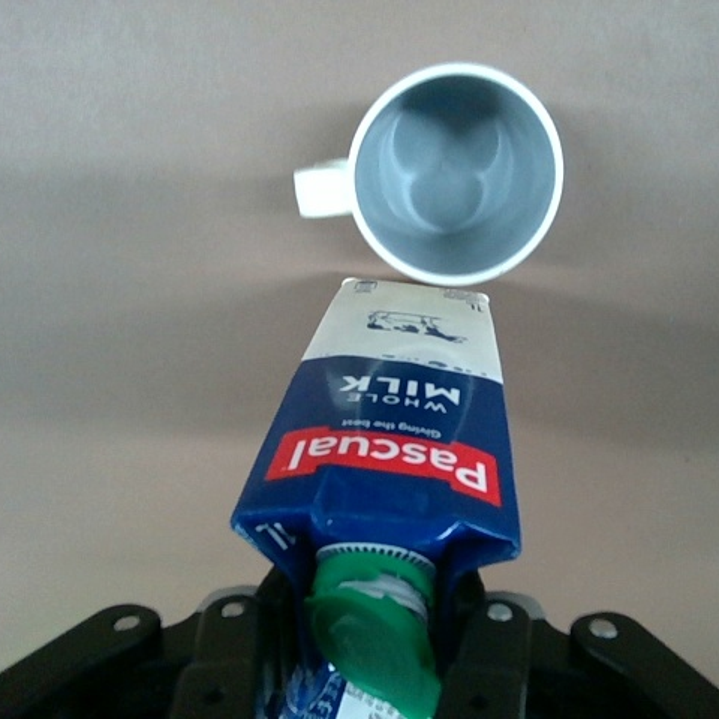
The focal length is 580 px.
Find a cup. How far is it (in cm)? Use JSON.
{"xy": [450, 176], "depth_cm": 30.8}
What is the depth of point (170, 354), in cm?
35.6
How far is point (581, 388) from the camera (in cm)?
36.0
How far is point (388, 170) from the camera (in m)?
0.294
